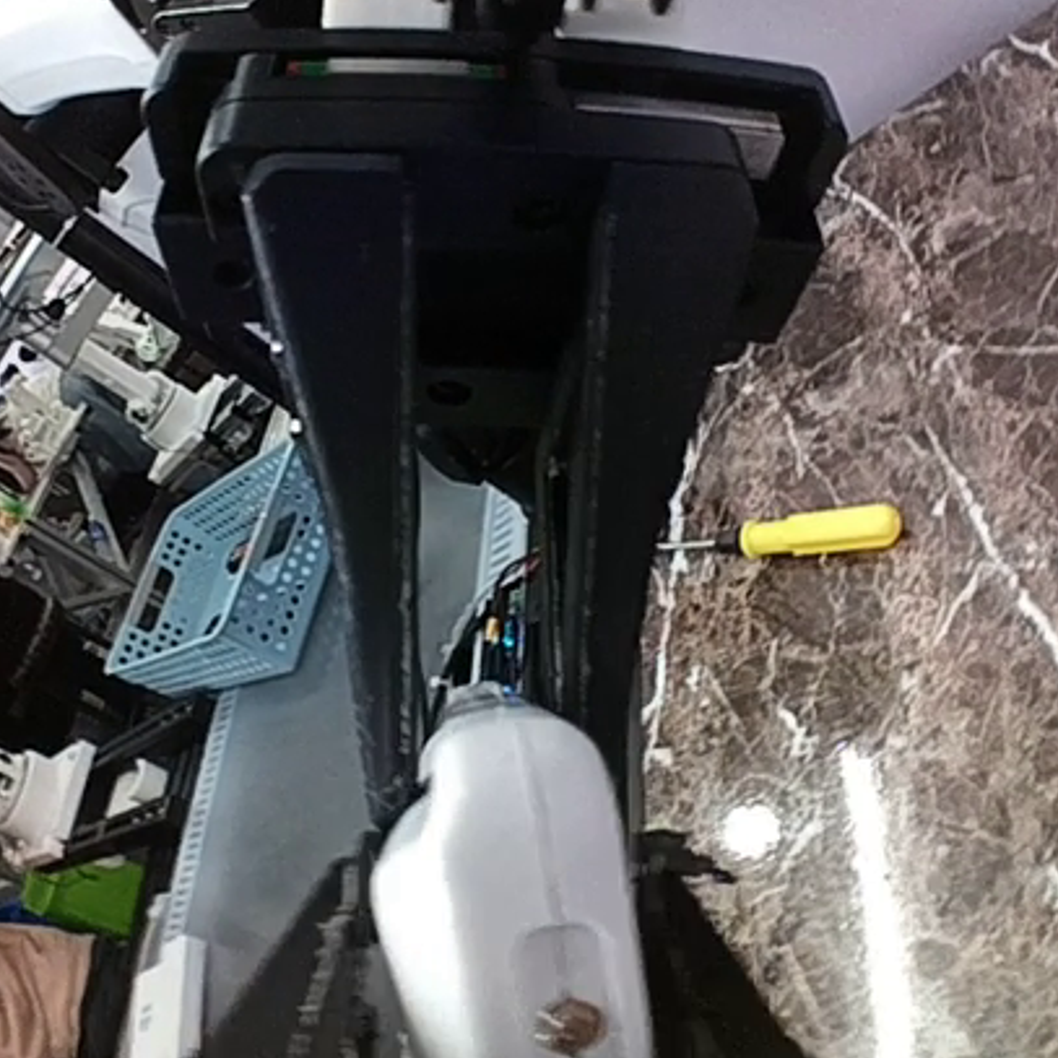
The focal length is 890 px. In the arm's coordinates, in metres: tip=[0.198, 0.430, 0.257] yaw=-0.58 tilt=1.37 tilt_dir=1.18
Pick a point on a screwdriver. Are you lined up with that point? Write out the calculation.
Screwdriver: pixel (856, 529)
Spot straight below the gripper: (1032, 1022)
Gap right in the picture: about -0.006 m
Gap up in the picture: about 0.223 m
Picture right, in the arm's axes = (cos(yaw), sin(yaw)) = (cos(-0.58), sin(-0.58)) = (0.836, -0.548)
Picture up, in the arm's axes = (-sin(yaw), cos(yaw)) = (0.548, 0.836)
Move = gap right * picture right + gap up * picture up = -0.006 * (0.836, -0.548) + 0.223 * (0.548, 0.836) = (0.117, 0.190) m
Goal = tip + move = (0.198, 0.430) + (0.117, 0.190) = (0.315, 0.620) m
Length of the move = sqrt(0.117^2 + 0.190^2) = 0.223 m
Lined up (within 0.02 m)? 0.223 >= 0.02, so no
